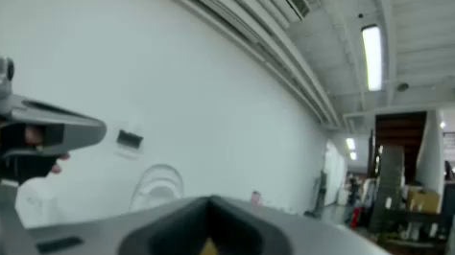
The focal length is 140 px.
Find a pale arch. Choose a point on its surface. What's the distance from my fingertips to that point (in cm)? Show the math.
Where the fingertips would meet: at (199, 194), depth ≈ 10.7 cm
Pale arch: at (155, 181), depth ≈ 89.5 cm
Ahead = object depth − fingertip depth = 89.5 − 10.7 = 78.8 cm
Right of the fingertips ≈ -34.9 cm
Down from the fingertips ≈ 31.4 cm
Straight-line distance = √(ahead² + right² + down²) = √(78.8² + (-34.9)² + 31.4²) = 91.7 cm
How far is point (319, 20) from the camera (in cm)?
123.3
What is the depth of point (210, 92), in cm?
139.9
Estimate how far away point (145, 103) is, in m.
1.068
